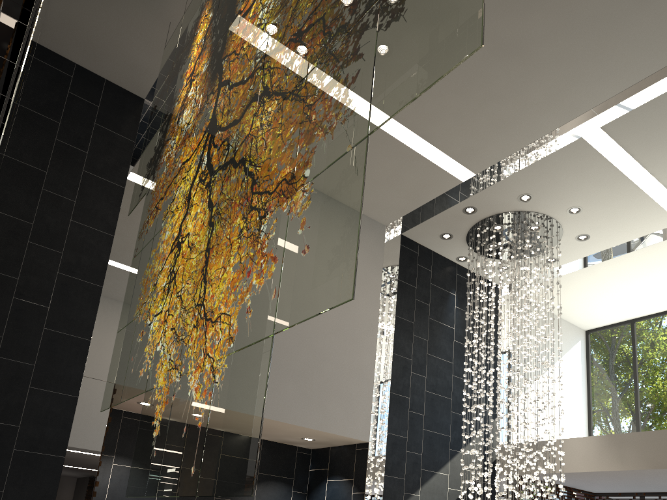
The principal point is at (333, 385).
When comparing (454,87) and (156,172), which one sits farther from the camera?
(454,87)

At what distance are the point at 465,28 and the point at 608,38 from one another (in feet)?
14.5

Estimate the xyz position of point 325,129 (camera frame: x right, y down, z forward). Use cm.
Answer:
(-3, -93, 204)

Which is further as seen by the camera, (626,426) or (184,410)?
(626,426)

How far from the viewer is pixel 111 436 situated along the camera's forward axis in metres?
6.56

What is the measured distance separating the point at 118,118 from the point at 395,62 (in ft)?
16.7

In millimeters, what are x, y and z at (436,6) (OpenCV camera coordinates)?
(302, -1107, 1641)

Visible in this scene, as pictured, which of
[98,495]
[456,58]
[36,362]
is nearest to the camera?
[456,58]

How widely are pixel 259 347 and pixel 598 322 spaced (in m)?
10.0

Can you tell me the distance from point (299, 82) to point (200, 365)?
126 centimetres

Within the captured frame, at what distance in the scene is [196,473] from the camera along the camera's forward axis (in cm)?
224

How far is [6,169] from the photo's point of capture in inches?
202

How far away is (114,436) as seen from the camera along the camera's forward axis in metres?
6.57

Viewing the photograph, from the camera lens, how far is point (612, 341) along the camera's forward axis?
10.5 m

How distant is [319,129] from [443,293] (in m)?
6.74

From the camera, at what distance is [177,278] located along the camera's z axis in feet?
10.1

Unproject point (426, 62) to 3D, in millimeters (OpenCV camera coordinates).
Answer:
(269, -928, 1614)

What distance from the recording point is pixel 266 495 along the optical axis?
25.1 feet

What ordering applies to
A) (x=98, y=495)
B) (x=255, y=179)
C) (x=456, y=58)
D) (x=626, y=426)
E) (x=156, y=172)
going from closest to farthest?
1. (x=456, y=58)
2. (x=255, y=179)
3. (x=156, y=172)
4. (x=98, y=495)
5. (x=626, y=426)

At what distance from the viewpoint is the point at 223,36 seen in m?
3.48

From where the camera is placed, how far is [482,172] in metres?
6.71

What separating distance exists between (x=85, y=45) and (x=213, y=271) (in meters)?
4.36

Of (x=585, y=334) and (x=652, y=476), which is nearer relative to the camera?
(x=652, y=476)
